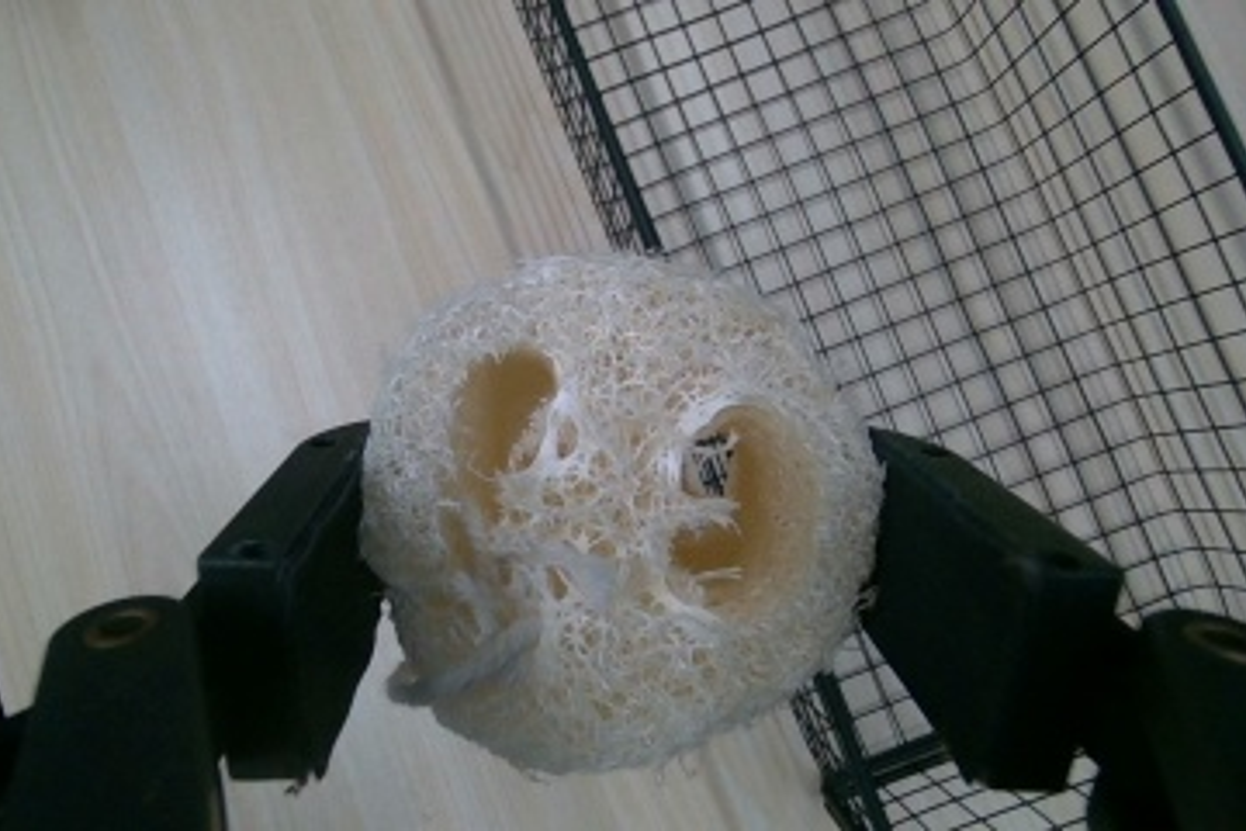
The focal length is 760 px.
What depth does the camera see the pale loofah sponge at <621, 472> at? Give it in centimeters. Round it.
8 centimeters
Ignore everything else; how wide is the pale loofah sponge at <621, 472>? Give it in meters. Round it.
0.06 meters
